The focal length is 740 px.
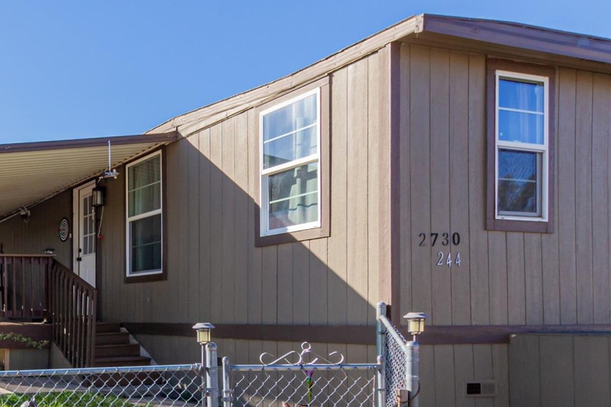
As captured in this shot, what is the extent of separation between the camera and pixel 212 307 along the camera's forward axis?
7.38 metres

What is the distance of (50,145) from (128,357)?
2.61 metres

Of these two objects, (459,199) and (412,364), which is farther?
(459,199)

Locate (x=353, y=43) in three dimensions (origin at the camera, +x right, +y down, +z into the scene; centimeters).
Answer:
(37, -125, 586)

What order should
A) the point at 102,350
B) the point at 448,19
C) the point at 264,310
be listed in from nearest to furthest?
1. the point at 448,19
2. the point at 264,310
3. the point at 102,350

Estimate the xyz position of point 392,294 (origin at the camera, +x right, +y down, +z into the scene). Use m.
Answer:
(0.62, 0.66, 5.33)

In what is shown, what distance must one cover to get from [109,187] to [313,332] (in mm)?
4692

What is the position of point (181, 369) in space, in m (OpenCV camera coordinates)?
(-0.62, 0.83, 3.66)

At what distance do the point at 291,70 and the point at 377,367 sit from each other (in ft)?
11.3

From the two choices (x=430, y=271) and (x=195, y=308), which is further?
(x=195, y=308)

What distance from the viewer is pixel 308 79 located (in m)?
6.39

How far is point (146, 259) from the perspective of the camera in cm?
886

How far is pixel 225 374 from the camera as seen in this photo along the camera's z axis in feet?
11.8

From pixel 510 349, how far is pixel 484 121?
1.81 metres

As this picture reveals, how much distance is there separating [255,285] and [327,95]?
6.19ft

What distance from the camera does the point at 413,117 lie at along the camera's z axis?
564 centimetres

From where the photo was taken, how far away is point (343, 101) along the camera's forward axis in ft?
19.7

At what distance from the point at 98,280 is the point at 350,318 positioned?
5.26 meters

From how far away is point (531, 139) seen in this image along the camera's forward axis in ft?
20.3

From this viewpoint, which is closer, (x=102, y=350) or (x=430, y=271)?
(x=430, y=271)

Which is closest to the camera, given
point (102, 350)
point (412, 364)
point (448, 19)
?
point (412, 364)

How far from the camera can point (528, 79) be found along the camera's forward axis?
616 centimetres

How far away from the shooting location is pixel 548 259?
612cm
